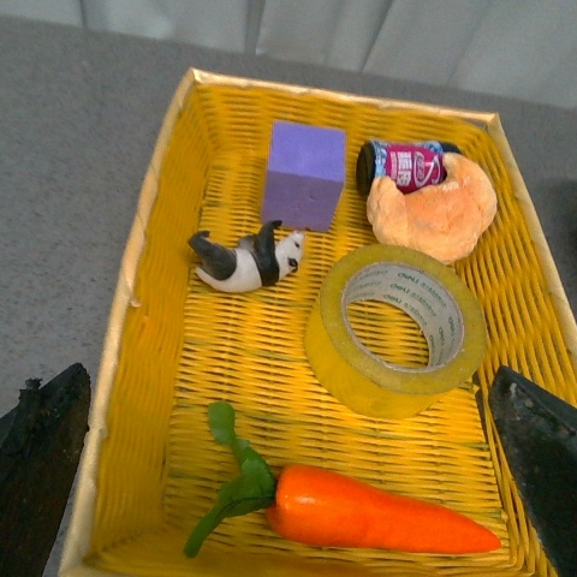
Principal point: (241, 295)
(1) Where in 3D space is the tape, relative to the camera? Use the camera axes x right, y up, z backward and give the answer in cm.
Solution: (11.2, 1.3, -33.5)
